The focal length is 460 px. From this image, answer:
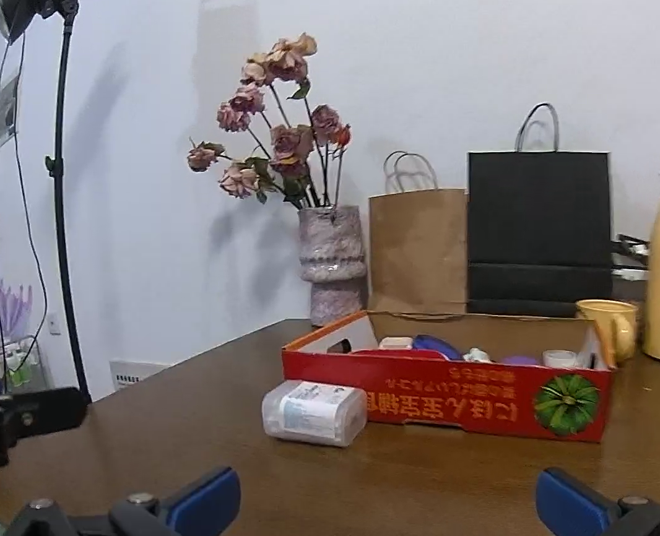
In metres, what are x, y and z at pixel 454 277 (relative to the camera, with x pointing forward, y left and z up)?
(0.821, -0.226, -0.014)

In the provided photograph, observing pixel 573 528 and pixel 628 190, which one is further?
pixel 628 190

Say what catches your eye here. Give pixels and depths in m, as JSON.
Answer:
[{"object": "light stand", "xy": [56, 172], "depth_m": 0.938}, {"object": "brown paper bag", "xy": [417, 250], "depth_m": 0.866}, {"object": "mug", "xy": [612, 325], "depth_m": 0.546}, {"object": "black bag", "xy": [538, 232], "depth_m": 0.719}]

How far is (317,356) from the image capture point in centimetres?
45.2

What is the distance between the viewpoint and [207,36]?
1.14 meters

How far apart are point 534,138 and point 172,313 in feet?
3.37

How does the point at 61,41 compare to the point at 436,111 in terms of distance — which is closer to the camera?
the point at 436,111

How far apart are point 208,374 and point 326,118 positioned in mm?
471

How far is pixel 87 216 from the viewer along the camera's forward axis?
1.42m

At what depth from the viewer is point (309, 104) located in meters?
1.01

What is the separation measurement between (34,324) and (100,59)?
1.10 m

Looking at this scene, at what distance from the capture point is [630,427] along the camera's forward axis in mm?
357

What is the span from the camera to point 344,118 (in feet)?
3.22

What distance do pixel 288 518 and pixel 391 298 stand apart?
0.64 m

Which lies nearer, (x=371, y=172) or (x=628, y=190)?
(x=628, y=190)

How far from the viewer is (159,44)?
48.00 inches

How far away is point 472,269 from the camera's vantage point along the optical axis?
779mm

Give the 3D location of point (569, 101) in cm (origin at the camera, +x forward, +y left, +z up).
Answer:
(76.6, -44.0, 34.4)
